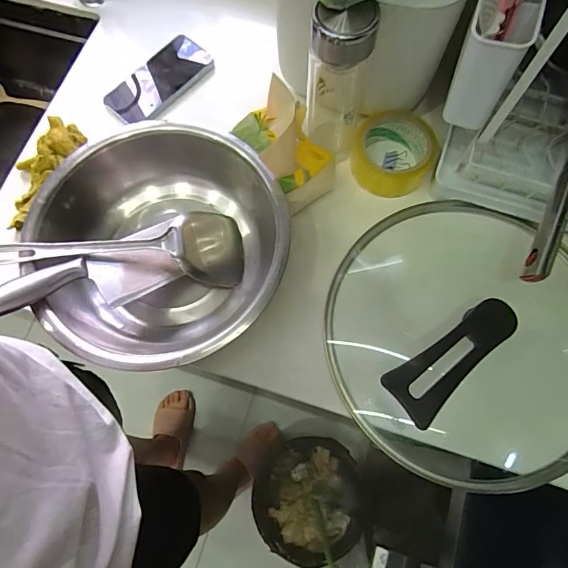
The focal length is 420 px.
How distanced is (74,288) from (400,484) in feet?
2.954

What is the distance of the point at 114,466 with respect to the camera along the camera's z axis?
35.9cm

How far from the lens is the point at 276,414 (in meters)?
1.272

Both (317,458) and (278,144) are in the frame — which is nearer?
(278,144)

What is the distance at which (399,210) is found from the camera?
1.753 ft

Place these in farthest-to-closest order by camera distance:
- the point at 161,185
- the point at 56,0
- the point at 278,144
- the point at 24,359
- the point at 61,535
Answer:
the point at 56,0 → the point at 161,185 → the point at 278,144 → the point at 24,359 → the point at 61,535

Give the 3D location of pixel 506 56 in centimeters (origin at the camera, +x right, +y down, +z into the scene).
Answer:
(18.6, -19.1, 35.2)

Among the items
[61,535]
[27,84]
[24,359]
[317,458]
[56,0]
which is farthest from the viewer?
[317,458]

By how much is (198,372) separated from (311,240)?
88.3cm

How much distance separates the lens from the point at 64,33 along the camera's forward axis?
2.374 feet

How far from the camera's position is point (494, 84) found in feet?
1.254

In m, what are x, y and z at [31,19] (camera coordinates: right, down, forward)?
(-0.437, -0.458, 0.727)

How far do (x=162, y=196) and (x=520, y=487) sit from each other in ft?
1.749

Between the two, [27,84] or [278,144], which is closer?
[278,144]

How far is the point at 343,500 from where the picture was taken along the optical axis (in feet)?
3.305

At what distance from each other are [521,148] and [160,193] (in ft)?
1.557

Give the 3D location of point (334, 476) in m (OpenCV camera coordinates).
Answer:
(0.124, 0.469, 1.025)

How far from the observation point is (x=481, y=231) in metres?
0.548

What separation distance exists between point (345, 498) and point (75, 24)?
1.114 meters

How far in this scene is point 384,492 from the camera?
102.9 cm

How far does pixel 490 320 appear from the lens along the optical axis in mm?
422

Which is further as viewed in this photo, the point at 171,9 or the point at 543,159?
the point at 171,9

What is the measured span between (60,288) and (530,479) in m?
0.533
